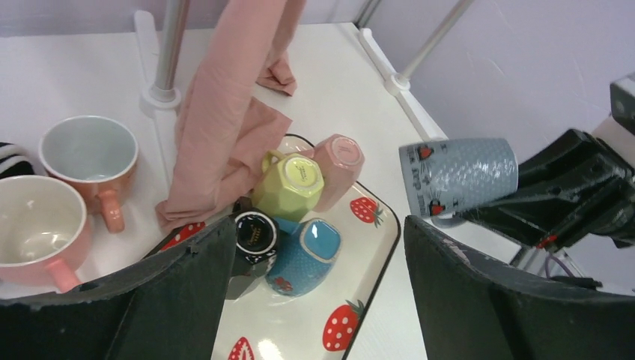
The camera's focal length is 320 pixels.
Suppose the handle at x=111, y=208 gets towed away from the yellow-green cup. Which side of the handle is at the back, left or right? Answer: Right.
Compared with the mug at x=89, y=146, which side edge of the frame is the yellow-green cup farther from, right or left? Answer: Left.
